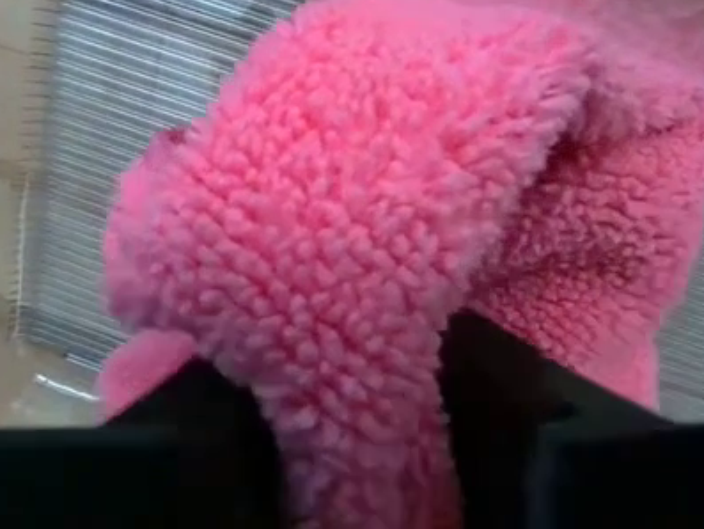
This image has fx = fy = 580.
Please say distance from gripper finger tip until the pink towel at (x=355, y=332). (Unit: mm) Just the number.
38
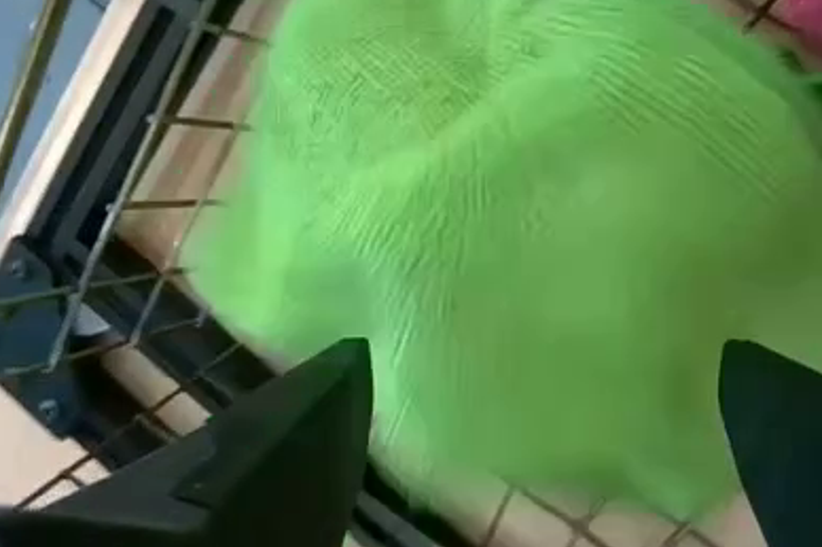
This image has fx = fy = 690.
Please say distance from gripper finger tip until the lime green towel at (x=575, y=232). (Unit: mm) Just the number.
46
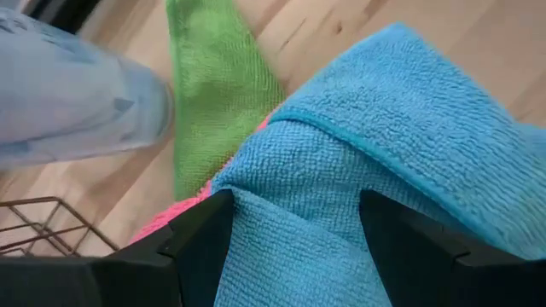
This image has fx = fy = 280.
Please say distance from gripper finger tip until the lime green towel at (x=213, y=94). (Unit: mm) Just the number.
84
